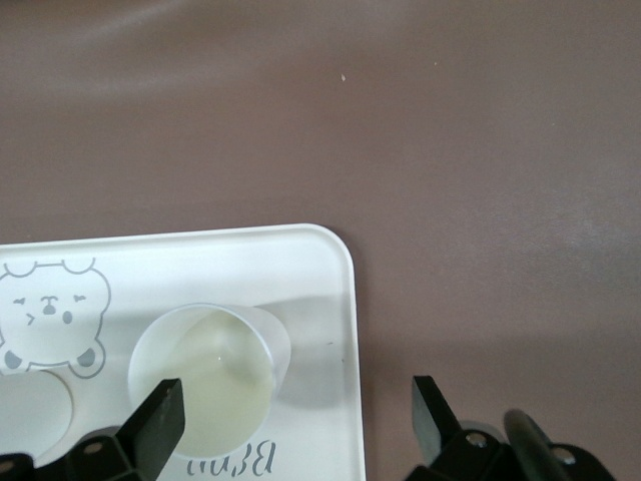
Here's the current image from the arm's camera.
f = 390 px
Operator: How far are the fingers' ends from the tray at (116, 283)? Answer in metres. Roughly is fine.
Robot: I'd put it at 0.19 metres.
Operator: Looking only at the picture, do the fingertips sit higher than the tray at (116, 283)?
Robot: No.
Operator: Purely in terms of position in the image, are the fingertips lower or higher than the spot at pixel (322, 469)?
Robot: In the image, the fingertips appear higher than the spot at pixel (322, 469).
